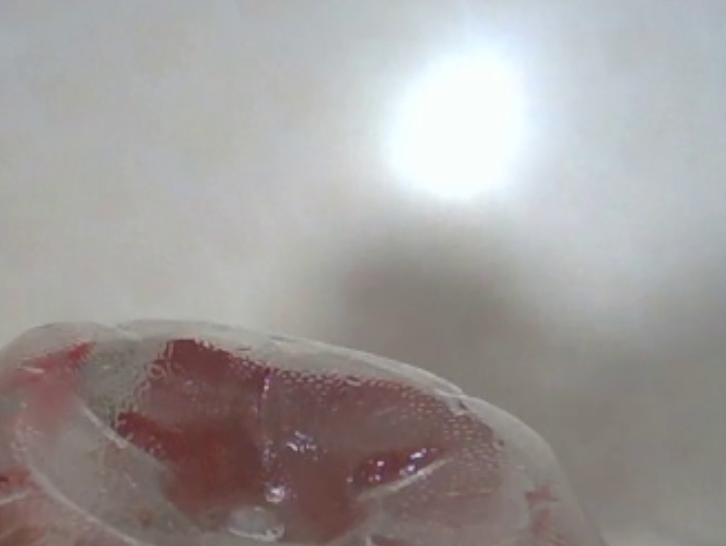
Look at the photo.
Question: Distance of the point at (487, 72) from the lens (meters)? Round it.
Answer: 0.40 m from the camera.

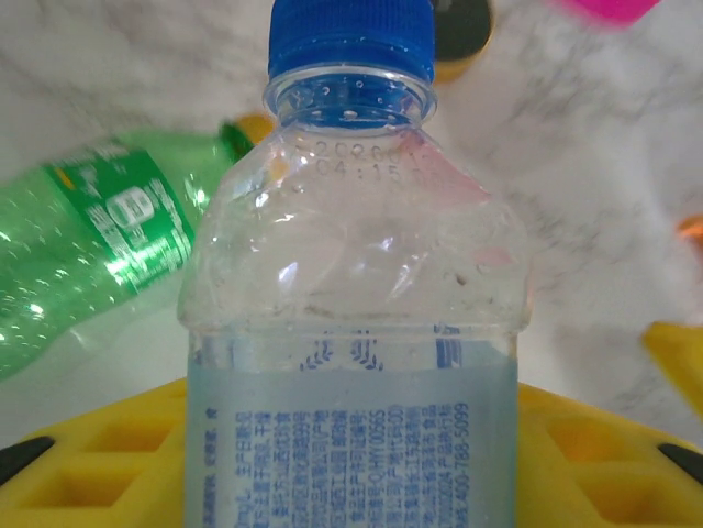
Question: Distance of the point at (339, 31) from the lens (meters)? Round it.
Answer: 0.07 m from the camera.

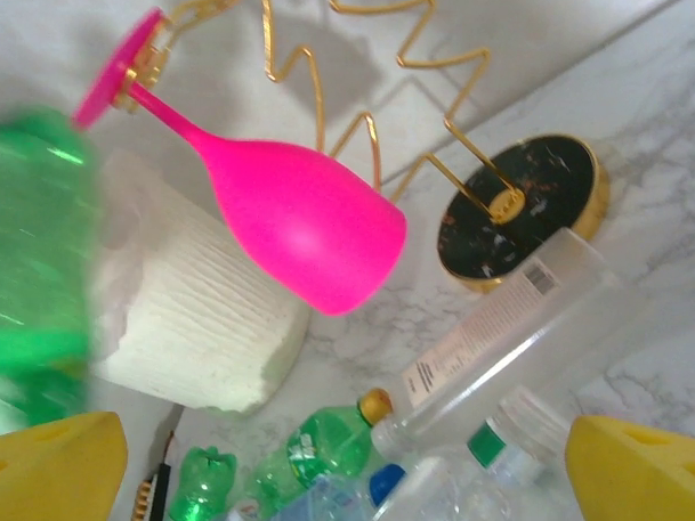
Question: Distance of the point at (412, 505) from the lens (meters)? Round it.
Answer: 0.26 m from the camera.

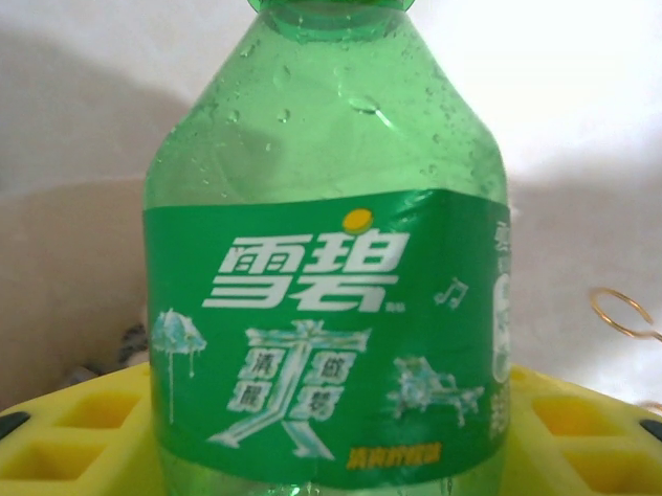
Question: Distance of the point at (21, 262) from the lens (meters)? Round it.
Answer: 0.27 m from the camera.

